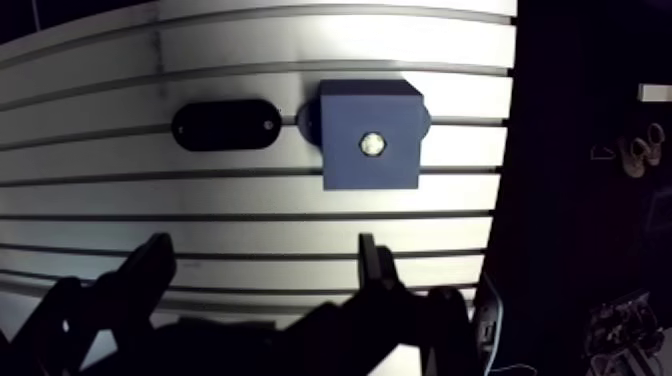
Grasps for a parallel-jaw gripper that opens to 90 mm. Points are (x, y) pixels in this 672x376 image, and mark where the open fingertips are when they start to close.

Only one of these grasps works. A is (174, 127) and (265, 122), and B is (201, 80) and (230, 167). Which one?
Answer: B

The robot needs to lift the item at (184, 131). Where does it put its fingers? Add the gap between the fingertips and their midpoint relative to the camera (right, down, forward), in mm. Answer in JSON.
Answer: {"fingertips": [[224, 89], [230, 157]], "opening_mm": 65, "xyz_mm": [-96, -68, 339]}

